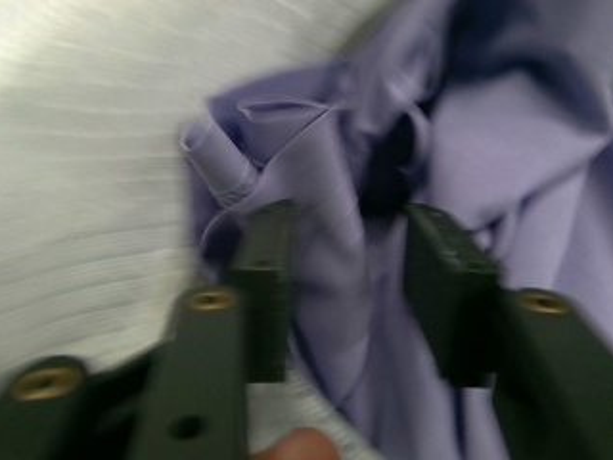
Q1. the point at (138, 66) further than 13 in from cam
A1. no

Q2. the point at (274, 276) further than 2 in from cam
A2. yes

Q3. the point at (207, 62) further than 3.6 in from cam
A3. yes

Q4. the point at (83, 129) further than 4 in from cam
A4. yes

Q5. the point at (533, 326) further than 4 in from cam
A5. no

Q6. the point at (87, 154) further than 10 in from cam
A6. no

